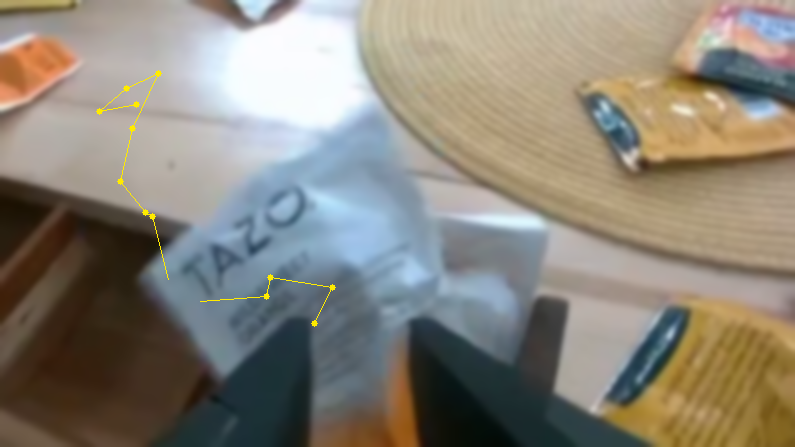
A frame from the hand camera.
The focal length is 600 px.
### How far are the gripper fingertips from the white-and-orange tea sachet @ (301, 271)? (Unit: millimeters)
approx. 20 mm

